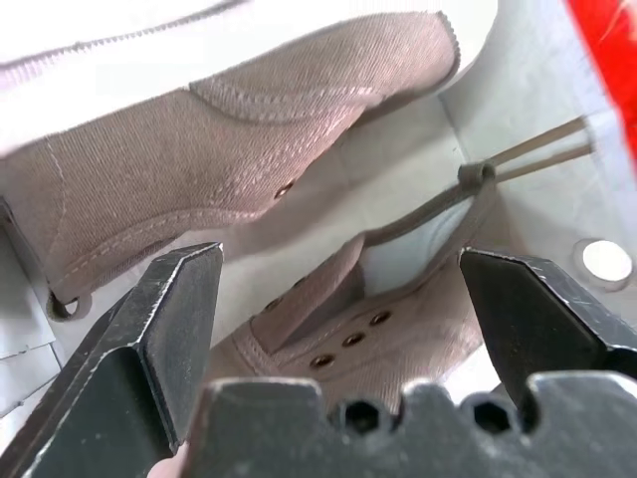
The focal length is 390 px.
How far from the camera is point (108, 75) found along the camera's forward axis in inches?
3.67

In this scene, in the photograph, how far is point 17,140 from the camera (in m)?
0.093

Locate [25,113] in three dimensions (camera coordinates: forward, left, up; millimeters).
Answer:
(90, 67, 29)

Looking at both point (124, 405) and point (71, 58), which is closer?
point (124, 405)

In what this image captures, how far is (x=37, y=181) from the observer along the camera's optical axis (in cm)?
9.9

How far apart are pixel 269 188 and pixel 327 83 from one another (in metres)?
0.034

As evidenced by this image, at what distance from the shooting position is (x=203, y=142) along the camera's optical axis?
0.106 metres

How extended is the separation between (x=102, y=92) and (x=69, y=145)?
0.016m

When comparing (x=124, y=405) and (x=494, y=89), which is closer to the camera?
(x=124, y=405)

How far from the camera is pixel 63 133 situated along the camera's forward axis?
0.318 ft

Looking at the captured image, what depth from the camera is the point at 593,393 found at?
0.052 m

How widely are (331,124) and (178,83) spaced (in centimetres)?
4.3

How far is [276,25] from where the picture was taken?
0.103 meters

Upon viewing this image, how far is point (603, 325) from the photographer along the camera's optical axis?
63 mm

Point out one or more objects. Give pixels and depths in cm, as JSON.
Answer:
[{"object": "shoes", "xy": [200, 169], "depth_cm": 10.7}]

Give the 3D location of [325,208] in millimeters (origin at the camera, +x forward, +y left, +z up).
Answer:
(178, -6, 14)

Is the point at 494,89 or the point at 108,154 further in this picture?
the point at 494,89
